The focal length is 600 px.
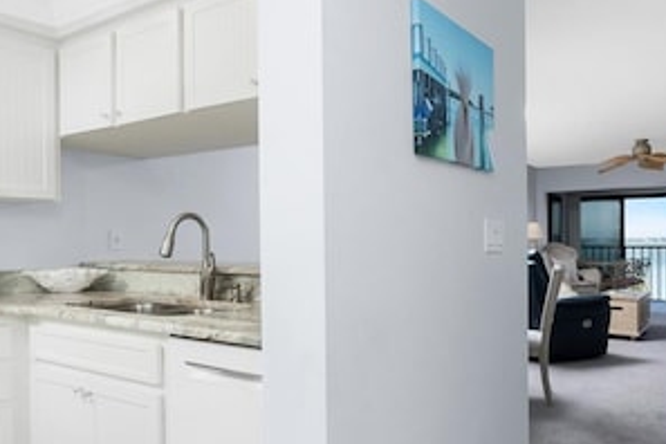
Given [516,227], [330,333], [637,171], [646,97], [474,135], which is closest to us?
[330,333]

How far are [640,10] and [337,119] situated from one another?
219cm

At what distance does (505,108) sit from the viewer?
2.12 m

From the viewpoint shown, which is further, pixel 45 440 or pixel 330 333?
pixel 45 440

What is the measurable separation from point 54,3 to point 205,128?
1.03 m

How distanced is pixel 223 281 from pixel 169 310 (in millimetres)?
284

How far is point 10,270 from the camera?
3.19 meters

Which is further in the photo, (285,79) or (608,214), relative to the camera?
(608,214)

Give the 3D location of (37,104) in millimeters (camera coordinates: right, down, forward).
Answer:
(-1453, -579, 3111)

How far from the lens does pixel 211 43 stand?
7.97 ft

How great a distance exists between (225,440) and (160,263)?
5.56 ft

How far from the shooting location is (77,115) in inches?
120

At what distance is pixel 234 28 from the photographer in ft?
7.74

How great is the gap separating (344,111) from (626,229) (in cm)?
945

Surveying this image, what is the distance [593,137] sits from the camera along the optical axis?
6476 mm

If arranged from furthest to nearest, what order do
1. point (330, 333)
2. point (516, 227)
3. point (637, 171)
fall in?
point (637, 171) > point (516, 227) > point (330, 333)

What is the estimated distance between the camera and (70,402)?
233 centimetres

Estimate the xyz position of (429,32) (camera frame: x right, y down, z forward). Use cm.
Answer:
(27, -52, 164)

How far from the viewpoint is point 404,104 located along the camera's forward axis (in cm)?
157

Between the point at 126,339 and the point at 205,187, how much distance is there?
1.61 metres

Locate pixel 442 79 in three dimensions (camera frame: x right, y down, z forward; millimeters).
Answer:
(318, -402, 1693)

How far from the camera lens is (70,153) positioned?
135 inches

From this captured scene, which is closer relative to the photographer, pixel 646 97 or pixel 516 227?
pixel 516 227
